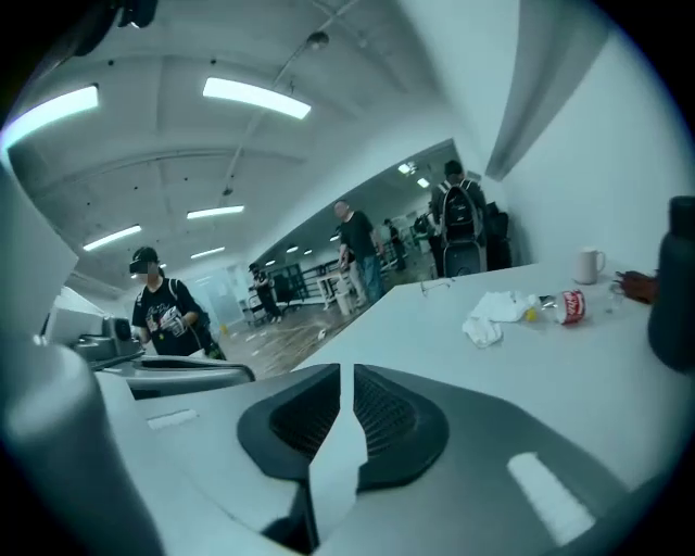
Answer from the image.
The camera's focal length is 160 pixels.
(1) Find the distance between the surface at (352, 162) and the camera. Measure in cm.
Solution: 236.3 cm
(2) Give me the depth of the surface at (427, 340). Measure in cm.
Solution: 36.5 cm
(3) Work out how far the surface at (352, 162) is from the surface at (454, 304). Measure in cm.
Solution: 276.2 cm
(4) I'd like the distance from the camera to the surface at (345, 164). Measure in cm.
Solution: 243.4 cm
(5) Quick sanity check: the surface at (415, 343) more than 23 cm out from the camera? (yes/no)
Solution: Yes
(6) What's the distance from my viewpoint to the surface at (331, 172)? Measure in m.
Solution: 2.619 m
